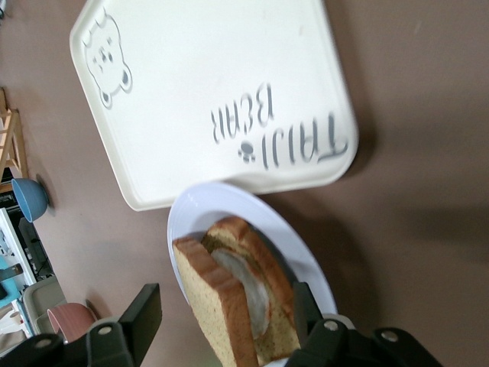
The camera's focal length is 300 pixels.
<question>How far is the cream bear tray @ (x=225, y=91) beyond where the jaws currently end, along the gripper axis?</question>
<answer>Approximately 11.7 cm</answer>
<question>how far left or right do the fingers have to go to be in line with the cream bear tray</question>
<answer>Left: 0.7 cm</answer>
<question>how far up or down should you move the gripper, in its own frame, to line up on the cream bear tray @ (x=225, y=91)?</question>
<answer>Up: 13.1 cm</answer>
